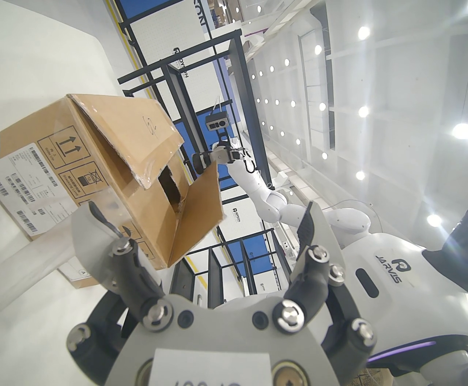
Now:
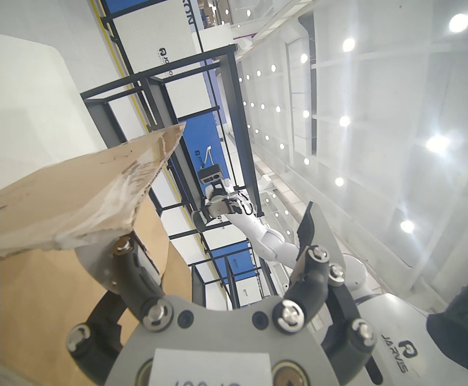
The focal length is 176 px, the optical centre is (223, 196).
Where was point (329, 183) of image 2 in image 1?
[350, 178]
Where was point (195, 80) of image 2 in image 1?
[209, 77]
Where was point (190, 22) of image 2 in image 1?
[202, 23]
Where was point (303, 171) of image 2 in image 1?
[321, 167]
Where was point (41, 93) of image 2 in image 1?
[88, 69]
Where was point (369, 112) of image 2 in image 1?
[389, 100]
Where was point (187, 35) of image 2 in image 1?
[201, 34]
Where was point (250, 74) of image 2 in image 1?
[263, 70]
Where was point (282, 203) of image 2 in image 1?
[300, 200]
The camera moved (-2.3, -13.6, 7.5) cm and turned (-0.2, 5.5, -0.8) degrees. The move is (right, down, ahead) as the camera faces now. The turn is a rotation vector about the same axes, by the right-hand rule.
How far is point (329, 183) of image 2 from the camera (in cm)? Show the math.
Match in image 1: (350, 178)
Lens distortion: small
Corrected for the turn = (350, 178) rotated by (0.2, -5.5, 0.8) degrees = (326, 180)
Shift in x = 326 − 329 = -3 px, too small to triangulate
Estimated depth ≈ 505.0 cm
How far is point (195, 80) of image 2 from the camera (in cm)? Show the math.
Match in image 1: (209, 77)
Lens distortion: small
Corrected for the turn = (209, 77) rotated by (0.2, -5.5, 0.8) degrees = (193, 74)
Shift in y = 74 − 80 = -6 px, too small to triangulate
Estimated depth ≈ 252.9 cm
